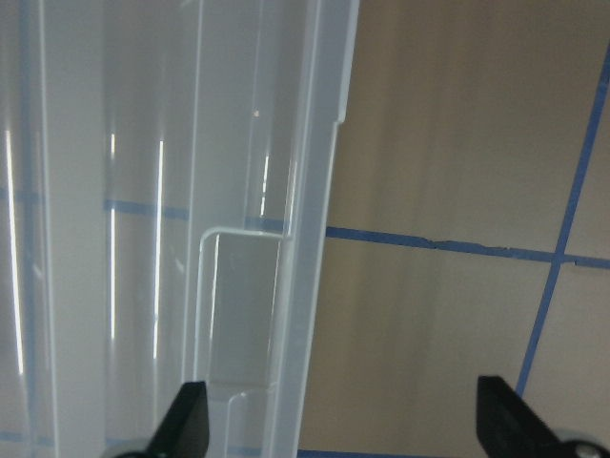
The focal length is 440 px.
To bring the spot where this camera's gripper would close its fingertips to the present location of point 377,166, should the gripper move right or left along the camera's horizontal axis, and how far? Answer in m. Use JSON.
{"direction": "right", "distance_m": 0.053}

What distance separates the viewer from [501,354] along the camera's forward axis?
1.538ft

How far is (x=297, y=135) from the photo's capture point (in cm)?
39.4

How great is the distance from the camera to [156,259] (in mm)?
412

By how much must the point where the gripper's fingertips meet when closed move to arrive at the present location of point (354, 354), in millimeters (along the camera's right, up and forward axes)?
(36, -71, 294)

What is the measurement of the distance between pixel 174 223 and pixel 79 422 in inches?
9.19

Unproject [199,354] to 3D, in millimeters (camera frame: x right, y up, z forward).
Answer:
(-107, -124, 440)

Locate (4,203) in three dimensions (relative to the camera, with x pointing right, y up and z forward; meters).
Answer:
(-0.266, 0.022, 0.388)

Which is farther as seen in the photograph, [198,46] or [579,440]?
[579,440]

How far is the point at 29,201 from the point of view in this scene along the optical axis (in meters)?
0.389

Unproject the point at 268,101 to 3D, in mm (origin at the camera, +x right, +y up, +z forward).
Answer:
(-34, 111, 385)

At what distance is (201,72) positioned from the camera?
37.5cm

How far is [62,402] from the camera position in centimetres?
44.1

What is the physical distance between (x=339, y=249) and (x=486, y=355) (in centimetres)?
19.9

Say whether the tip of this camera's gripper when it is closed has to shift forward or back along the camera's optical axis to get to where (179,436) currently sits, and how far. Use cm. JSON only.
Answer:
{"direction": "back", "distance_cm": 4.6}

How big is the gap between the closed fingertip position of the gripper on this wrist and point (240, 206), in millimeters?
268

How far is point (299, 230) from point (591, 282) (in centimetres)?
30.8

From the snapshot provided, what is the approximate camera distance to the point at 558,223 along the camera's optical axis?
436mm

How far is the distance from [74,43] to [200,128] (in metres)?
0.119

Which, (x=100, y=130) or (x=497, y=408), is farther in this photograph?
(x=100, y=130)

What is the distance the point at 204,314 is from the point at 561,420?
41.5 cm

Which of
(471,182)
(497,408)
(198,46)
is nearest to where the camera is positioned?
(497,408)

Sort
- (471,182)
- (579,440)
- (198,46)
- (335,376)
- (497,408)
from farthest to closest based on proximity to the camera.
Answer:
1. (579,440)
2. (335,376)
3. (471,182)
4. (198,46)
5. (497,408)

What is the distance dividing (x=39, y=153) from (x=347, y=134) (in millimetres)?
267

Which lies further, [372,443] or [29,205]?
[372,443]

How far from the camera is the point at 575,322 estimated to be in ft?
1.528

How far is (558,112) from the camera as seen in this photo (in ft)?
1.338
